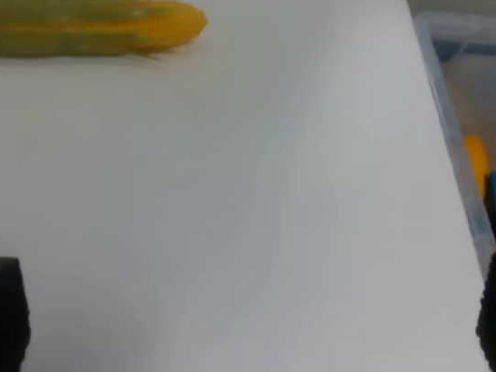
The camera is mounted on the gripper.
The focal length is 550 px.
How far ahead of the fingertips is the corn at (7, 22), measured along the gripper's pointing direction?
34.2 cm
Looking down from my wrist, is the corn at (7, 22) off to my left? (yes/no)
Yes
